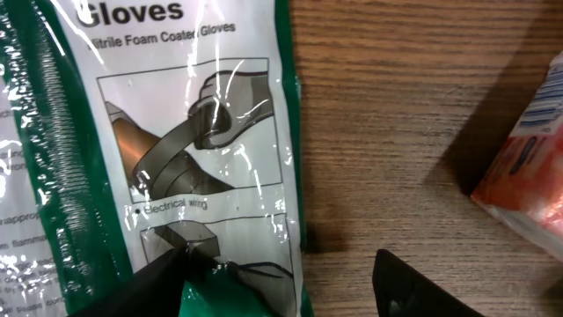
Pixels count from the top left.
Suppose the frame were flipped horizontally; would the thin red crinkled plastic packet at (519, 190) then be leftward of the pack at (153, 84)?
yes
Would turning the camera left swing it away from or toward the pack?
toward
